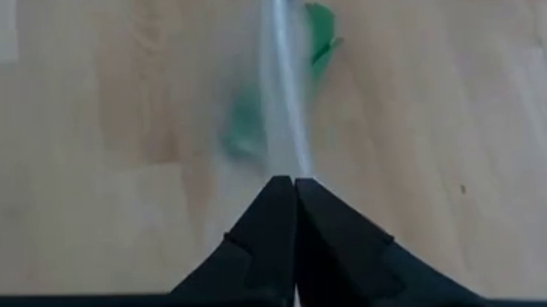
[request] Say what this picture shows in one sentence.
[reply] A black gripper points toward a blurry, pale, translucent-looking item with green parts over a light wood-grain surface.
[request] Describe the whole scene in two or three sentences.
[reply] The view looks onto a light brown wood-grain surface, with the dark, pointed fingers of a gripper coming in from the bottom. Just beyond the fingertips is a blurred whitish strip with green patches on either side of it. A small dark spot is visible on the surface to the right.
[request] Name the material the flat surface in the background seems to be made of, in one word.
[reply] Wood
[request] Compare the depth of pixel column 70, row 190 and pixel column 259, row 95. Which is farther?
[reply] Pixel column 259, row 95.
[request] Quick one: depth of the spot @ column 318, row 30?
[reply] 317 mm.
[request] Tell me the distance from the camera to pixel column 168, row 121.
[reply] 303 mm.
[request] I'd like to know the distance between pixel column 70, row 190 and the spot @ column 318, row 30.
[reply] 183 mm.
